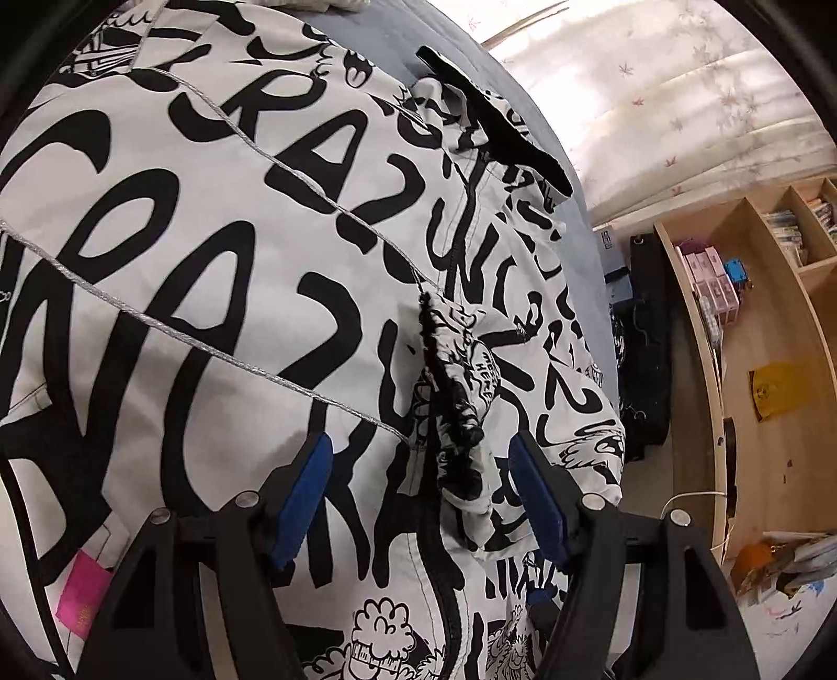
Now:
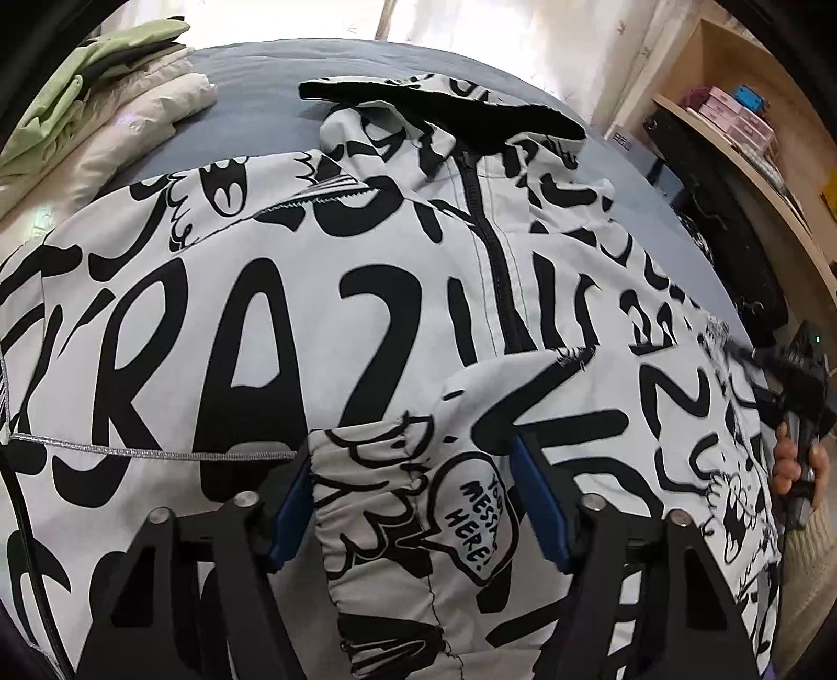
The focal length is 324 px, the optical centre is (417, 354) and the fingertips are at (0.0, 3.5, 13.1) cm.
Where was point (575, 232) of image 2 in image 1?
[523, 235]
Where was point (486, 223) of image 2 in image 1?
[474, 193]
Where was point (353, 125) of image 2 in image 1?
[438, 92]
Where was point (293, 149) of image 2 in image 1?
[399, 80]
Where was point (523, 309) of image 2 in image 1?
[468, 242]
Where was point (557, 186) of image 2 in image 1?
[529, 207]
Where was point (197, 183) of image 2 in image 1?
[342, 55]
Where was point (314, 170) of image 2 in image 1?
[404, 99]
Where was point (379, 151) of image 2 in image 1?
[442, 117]
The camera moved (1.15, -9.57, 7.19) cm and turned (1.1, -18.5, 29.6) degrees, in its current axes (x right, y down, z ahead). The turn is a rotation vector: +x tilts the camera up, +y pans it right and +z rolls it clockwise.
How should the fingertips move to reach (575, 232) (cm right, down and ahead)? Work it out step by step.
In image 1: (523, 235)
Lens distortion: significant, but it mostly cancels in the depth
With the camera's turn undone = (523, 235) rotated by (-1.1, 18.5, -29.6) degrees = (563, 156)
Shift in y = 156 - 232 = -76 px
Pixels from centre = 156 - 354 = -198 px
Depth = (focal length · move down - pixels from centre · move ahead) / shift = (324 · (-9.57) - (-198) · 7.19) / (-76) = (-3100.68 - (-1423.62)) / (-76) = -1677.06 / (-76) = 22.1 cm
Right of the camera ≈ 12.5 cm
Down from the camera ≈ -9.7 cm
From the fingertips = (right, down, depth) - fingertips = (12.5, -9.7, 22.1) - (0.0, 3.5, 13.1) = (12.5, -13.2, 9.0) cm
Is that point where the fingertips would close? no
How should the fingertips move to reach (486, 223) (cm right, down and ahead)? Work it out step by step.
In image 1: (474, 193)
Lens distortion: too large to triangulate
Estimated depth ≈ 19.6 cm
Right of the camera ≈ 4.6 cm
Down from the camera ≈ -8.6 cm
From the fingertips = (right, down, depth) - fingertips = (4.6, -8.6, 19.6) - (0.0, 3.5, 13.1) = (4.6, -12.1, 6.5) cm
Is that point where the fingertips would close? no
